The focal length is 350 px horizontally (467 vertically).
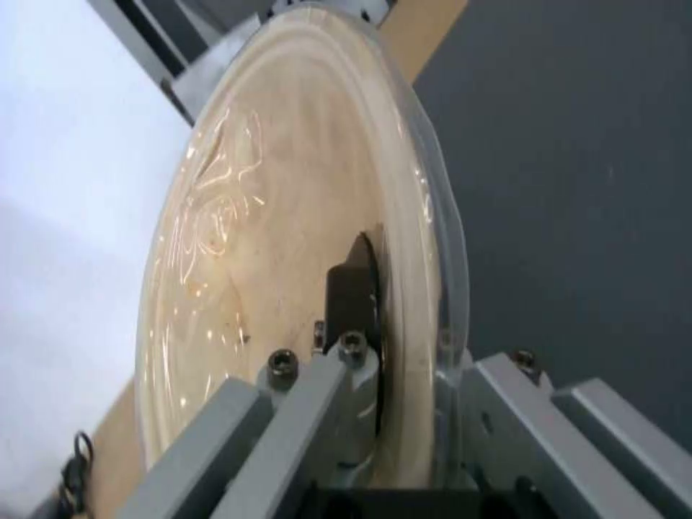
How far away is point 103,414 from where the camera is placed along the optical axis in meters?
0.571

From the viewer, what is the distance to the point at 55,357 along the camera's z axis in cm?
53.1

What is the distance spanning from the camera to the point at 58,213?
1.644 ft

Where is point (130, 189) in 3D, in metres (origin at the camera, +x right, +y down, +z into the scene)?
(-0.329, -0.083, 0.532)

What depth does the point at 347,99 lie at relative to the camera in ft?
0.479

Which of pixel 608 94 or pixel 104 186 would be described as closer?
pixel 608 94

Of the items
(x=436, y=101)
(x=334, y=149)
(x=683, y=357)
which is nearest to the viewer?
(x=683, y=357)

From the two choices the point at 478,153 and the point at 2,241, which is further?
the point at 2,241

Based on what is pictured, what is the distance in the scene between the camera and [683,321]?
12.2 centimetres

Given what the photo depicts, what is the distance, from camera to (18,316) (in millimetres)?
504

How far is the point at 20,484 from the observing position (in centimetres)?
54.3

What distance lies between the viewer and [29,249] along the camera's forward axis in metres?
0.496

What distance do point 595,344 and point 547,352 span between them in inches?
0.69

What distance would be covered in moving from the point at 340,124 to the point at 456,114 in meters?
0.169

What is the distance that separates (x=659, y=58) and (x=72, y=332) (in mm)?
707

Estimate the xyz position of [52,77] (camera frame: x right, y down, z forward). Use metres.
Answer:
(-0.401, -0.189, 0.472)

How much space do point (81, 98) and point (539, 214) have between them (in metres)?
0.587

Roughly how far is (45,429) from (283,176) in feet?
2.000

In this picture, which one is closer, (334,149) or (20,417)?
(334,149)

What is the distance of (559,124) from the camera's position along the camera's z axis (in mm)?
207

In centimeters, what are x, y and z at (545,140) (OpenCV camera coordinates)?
(12.1, -5.5, 20.8)

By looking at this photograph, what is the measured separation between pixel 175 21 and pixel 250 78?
0.571 meters

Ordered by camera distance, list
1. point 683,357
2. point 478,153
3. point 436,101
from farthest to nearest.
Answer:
point 436,101
point 478,153
point 683,357
